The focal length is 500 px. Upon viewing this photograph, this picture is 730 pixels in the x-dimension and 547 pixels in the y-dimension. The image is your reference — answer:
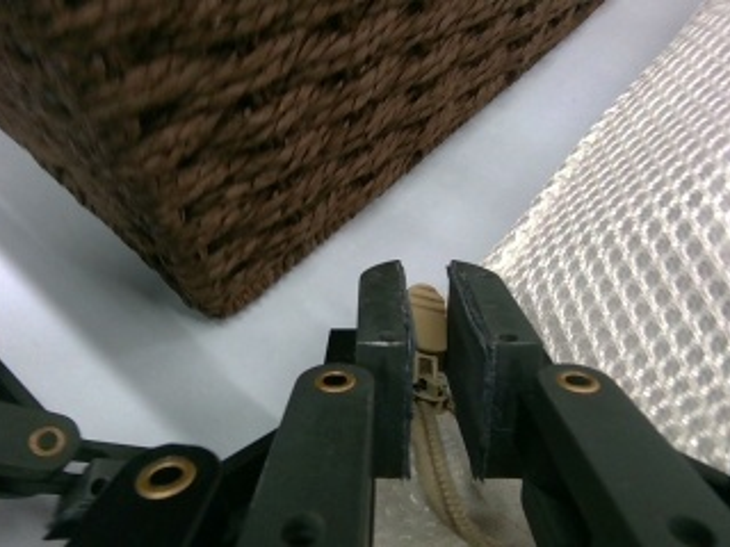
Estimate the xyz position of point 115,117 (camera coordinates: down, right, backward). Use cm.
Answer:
(-2.6, -4.1, -8.3)

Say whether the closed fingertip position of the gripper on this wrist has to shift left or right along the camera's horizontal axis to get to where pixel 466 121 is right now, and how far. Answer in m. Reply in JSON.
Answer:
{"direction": "right", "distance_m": 0.024}

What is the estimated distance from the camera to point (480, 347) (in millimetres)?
74

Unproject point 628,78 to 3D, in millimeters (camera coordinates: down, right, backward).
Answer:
(-76, 102, -187)

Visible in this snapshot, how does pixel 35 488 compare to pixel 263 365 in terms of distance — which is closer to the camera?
pixel 35 488

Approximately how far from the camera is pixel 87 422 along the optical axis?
12.7cm

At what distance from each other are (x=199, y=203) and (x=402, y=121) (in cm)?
6.4

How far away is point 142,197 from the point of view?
0.315ft

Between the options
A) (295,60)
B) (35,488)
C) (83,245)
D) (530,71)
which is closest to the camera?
(35,488)

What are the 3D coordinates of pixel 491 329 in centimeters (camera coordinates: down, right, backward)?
(0.8, 1.9, -7.4)

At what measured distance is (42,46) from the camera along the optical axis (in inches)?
2.84

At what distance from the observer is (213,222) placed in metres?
0.112

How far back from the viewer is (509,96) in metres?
0.185

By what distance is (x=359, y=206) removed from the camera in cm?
15.0

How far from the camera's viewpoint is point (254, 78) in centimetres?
9.8

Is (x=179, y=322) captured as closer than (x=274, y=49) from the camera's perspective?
No

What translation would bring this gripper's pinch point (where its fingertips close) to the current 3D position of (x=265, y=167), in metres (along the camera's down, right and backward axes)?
(-0.031, -0.035, -0.002)

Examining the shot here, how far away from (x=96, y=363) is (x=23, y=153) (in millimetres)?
92

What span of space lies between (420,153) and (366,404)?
11.4 cm

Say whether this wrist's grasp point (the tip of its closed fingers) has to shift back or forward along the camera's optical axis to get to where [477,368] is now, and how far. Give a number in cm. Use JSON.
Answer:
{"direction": "back", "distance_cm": 3.6}

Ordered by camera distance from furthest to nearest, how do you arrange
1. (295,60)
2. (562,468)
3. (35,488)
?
(295,60), (35,488), (562,468)

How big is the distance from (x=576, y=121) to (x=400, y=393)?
0.144 m

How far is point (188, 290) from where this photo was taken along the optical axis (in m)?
0.128

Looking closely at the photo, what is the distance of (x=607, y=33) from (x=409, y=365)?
0.651ft

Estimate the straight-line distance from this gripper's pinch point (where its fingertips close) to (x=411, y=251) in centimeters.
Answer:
4.2

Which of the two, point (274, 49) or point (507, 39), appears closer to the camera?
point (274, 49)
